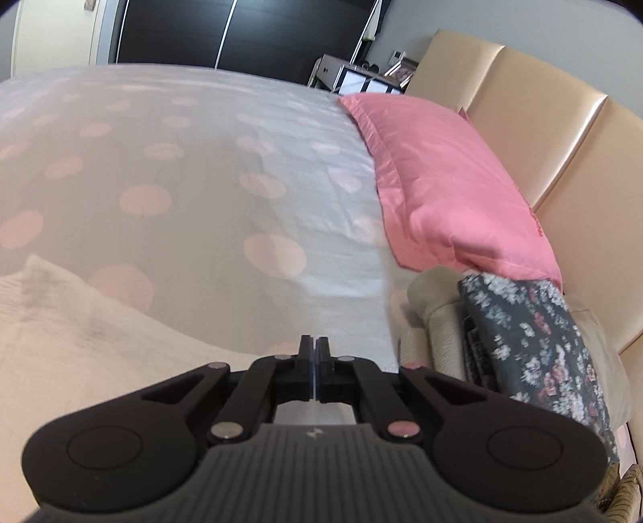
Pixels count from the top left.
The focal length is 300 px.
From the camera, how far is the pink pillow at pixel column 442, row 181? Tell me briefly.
It's 492 mm away.
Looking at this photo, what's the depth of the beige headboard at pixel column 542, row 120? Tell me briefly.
It's about 608 mm away.
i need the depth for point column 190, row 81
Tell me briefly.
Somewhere near 733 mm.
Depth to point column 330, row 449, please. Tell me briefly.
I'd estimate 50 mm.
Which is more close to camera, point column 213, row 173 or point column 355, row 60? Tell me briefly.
Should be point column 213, row 173.
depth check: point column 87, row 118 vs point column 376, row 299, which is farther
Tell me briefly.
Farther: point column 87, row 118
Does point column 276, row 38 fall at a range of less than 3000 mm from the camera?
yes
